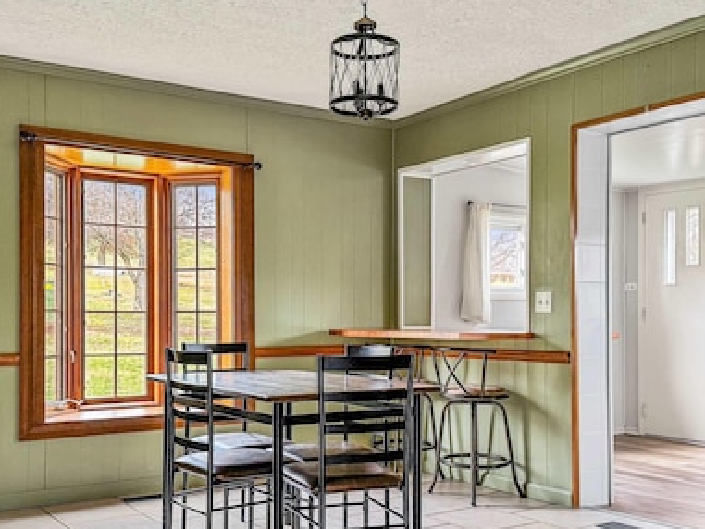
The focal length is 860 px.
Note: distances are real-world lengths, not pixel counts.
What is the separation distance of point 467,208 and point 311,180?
1326mm

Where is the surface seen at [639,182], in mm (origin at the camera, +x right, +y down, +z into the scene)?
(2515, -715, 7668)

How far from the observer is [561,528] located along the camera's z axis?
429 cm

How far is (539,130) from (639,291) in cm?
337

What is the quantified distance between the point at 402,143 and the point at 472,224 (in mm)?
826

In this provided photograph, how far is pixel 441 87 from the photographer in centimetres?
538

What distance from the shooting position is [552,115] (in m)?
5.03

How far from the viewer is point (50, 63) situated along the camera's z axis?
190 inches

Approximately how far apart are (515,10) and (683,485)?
10.6 ft

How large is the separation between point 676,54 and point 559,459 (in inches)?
88.3

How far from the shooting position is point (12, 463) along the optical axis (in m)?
4.64

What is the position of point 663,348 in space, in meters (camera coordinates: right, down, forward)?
(2.77, 0.76, 7.71)

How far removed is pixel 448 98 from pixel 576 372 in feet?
6.49

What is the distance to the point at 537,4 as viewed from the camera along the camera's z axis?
3.99 meters

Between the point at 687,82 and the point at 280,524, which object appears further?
the point at 687,82

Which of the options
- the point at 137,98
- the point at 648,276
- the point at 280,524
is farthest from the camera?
the point at 648,276

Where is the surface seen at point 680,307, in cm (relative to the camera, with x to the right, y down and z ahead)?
(287, 39, 760)

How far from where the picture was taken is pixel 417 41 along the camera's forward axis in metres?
4.49

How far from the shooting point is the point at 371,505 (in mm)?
4602

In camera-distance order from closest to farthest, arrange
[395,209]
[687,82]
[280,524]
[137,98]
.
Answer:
[280,524]
[687,82]
[137,98]
[395,209]

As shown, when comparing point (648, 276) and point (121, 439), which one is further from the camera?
point (648, 276)

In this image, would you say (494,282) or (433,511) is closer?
(433,511)

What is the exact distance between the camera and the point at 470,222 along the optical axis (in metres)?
6.51
